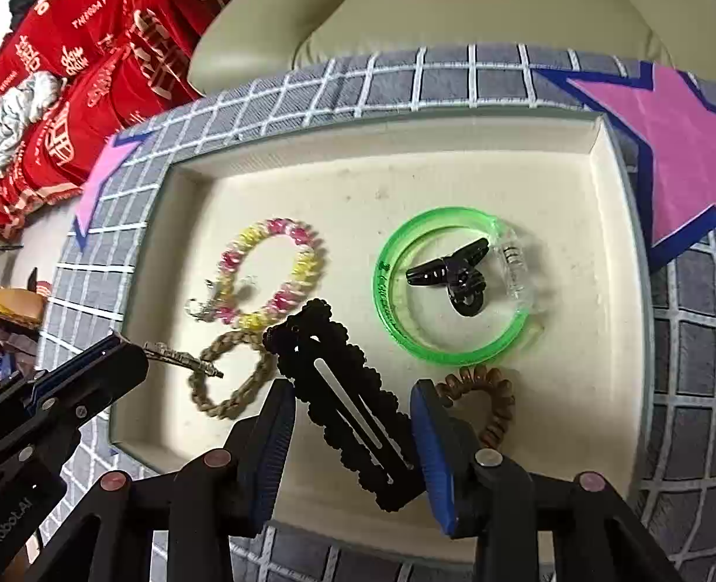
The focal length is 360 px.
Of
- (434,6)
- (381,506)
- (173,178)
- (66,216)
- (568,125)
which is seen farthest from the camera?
(66,216)

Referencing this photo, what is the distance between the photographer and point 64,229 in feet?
4.785

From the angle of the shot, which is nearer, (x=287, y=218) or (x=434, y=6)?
(x=287, y=218)

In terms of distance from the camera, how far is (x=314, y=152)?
8.42 inches

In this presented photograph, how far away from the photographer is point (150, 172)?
0.305 metres

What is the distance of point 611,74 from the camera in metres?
0.175

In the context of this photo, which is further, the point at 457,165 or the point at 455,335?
the point at 457,165

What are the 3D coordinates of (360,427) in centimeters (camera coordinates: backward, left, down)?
(-11.9, -0.1, 4.8)

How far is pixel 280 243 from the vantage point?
213mm

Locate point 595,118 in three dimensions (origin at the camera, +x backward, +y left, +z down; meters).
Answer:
(-0.140, -0.123, -0.090)

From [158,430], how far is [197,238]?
141 mm

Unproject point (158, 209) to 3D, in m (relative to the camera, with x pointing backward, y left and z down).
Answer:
(-0.229, 0.145, -0.061)

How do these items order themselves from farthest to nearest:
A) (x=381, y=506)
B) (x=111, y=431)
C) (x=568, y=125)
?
1. (x=111, y=431)
2. (x=568, y=125)
3. (x=381, y=506)

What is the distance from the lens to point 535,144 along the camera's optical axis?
0.172 meters

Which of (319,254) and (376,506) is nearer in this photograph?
(376,506)

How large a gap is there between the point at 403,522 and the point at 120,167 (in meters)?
0.441

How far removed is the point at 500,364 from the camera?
0.155 metres

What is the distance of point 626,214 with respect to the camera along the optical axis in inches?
5.01

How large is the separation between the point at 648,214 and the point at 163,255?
12.44 inches

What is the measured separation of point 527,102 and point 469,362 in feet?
0.552

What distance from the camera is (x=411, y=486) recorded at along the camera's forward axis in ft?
0.379

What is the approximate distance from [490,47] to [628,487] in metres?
0.288
